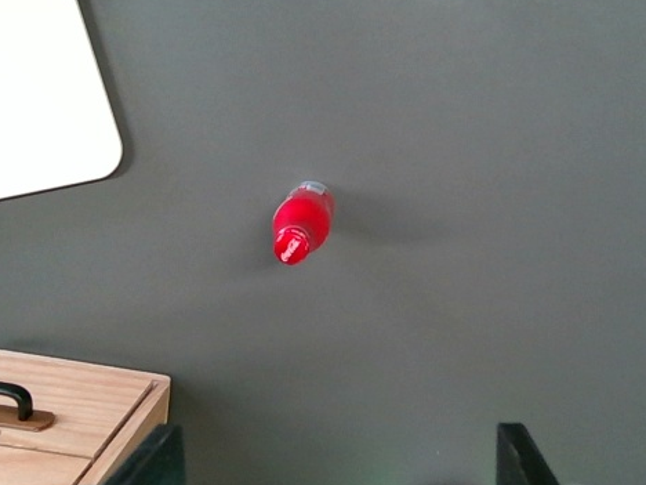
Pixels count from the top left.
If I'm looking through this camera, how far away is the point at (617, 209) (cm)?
About 57.5cm.
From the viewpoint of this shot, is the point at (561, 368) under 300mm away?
no
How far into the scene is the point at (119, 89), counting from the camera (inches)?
Looks like 22.2in.
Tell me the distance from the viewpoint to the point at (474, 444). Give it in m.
I'd estimate 0.655m.
